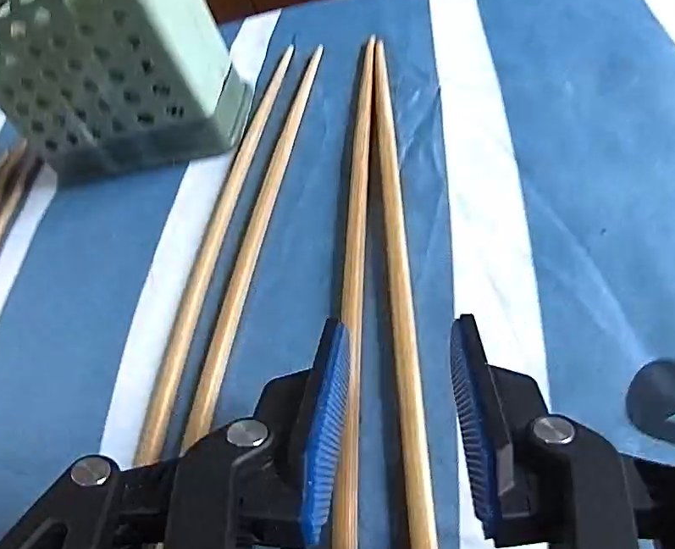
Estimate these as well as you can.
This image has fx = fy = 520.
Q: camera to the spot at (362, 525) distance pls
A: approximately 14.3 cm
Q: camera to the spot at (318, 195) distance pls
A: approximately 22.1 cm
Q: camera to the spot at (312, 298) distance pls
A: approximately 19.3 cm
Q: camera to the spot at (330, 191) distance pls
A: approximately 22.0 cm
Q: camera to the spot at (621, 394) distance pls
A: approximately 13.9 cm
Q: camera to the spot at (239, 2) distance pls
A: approximately 135.0 cm
